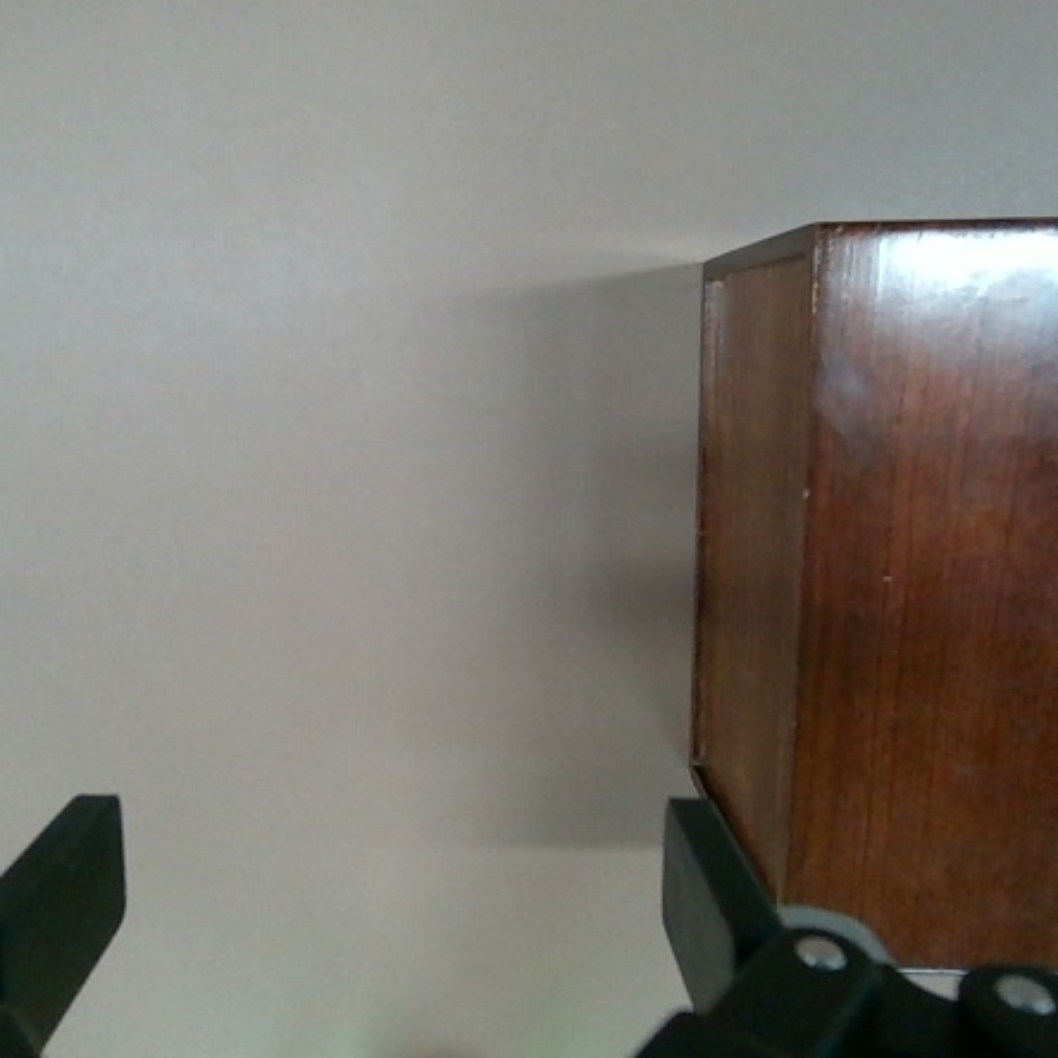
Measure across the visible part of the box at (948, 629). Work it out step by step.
Physical size ≈ 33.8 cm
Endpoints: (948, 225), (948, 966)
Apparent size = 966 - 225 = 741 px
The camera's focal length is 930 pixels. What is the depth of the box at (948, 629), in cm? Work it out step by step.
Distance = focal length × physical size / apparent size = 930 × 33.8 / 741 = 42.4 cm
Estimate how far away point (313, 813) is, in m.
0.66
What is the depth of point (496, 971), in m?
0.68
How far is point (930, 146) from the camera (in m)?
0.57
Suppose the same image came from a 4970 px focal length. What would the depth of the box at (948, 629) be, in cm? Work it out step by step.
Distance = focal length × physical size / apparent size = 4970 × 33.8 / 741 = 226.7 cm
